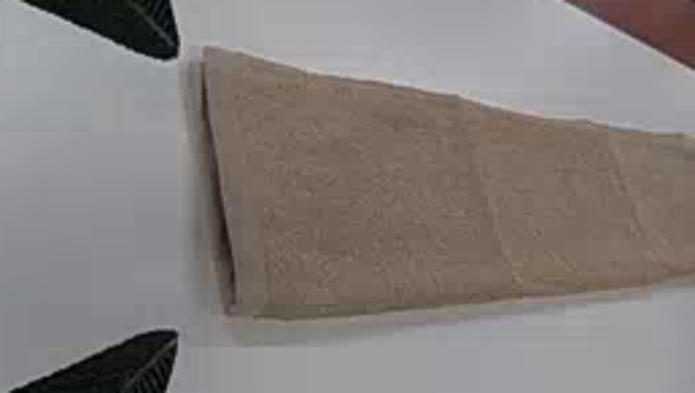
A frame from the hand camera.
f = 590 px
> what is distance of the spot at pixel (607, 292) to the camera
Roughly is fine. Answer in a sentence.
The spot at pixel (607, 292) sits about 47 centimeters away.
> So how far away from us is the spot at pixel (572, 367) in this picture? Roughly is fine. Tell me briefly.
Somewhere near 40 centimeters.
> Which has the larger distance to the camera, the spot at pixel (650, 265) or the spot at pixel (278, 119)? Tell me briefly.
Probably the spot at pixel (650, 265).
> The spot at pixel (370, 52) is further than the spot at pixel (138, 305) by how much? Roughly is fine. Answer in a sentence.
The gap is 17 centimeters.
